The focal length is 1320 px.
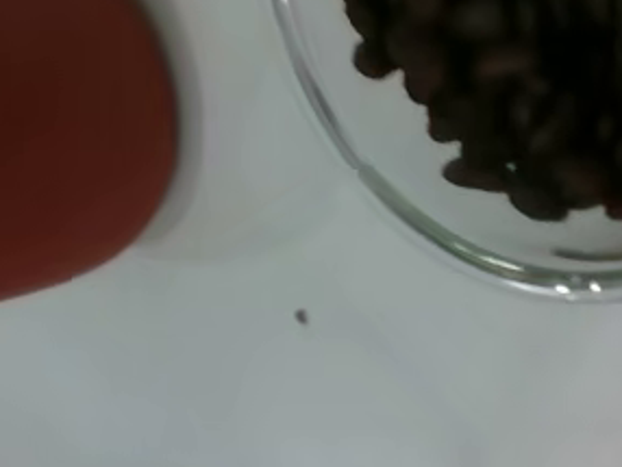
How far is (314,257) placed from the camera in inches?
12.59

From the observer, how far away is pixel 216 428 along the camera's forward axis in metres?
0.373

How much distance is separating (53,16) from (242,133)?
5.3 centimetres

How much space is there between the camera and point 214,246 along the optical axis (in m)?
0.346

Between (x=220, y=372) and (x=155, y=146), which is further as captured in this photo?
(x=220, y=372)

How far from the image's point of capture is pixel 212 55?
32.3 centimetres

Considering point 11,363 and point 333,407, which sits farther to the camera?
point 11,363

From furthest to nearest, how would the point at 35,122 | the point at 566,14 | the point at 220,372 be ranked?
the point at 220,372 → the point at 35,122 → the point at 566,14

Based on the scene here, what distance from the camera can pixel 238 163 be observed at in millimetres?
329

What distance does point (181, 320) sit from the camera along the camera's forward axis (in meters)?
0.367

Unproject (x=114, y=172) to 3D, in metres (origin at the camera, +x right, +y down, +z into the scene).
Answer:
(-0.048, -0.015, 0.321)

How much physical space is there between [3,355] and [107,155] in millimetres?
156

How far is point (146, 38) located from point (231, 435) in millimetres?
114

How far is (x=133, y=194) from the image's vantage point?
33.0cm

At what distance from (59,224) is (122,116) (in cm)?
3.1

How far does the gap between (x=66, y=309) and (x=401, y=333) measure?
141 mm

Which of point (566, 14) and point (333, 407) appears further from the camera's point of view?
point (333, 407)

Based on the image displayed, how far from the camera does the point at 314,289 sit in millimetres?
323

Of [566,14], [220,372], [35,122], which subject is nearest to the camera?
[566,14]

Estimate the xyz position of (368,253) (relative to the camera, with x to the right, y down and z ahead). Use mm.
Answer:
(13, 5, 307)

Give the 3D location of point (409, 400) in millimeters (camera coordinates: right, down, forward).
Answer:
(23, 39, 312)

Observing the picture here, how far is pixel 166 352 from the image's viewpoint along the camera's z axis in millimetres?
378
